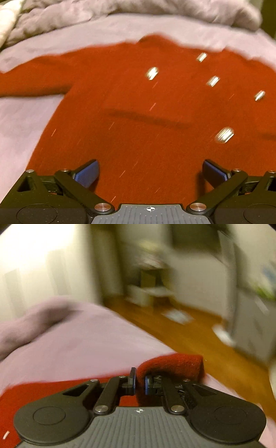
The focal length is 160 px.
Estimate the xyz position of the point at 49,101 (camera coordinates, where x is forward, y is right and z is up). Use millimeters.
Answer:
(257, -157, 20)

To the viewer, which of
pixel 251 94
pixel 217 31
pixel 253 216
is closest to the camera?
pixel 253 216

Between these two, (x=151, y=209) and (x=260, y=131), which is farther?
(x=260, y=131)

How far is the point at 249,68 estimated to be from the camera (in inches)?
12.53

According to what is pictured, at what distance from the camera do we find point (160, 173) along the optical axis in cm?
15.1

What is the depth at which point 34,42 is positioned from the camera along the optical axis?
506 millimetres

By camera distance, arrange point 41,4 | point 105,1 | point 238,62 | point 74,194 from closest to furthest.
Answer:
point 74,194, point 238,62, point 105,1, point 41,4

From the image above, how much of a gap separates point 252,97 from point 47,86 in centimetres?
38.1

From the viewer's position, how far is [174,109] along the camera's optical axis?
21.5 cm

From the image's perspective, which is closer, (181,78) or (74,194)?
(74,194)

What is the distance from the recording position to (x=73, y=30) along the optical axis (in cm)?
57.5

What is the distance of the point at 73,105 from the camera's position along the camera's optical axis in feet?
0.680

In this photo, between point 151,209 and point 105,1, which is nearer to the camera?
point 151,209

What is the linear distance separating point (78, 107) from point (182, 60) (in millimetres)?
229

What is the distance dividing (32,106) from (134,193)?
0.237 m

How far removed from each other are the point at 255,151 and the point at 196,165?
0.301 ft

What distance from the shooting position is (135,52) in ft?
1.117

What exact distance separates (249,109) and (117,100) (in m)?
0.212

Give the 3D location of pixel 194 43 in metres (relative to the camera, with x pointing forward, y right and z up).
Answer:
(0.448, 0.169, 0.214)

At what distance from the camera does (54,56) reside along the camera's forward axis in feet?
1.156

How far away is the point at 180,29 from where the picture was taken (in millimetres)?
548

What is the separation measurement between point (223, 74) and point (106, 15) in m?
0.712

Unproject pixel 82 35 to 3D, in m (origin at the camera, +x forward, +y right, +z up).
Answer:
(0.511, -0.204, 0.276)
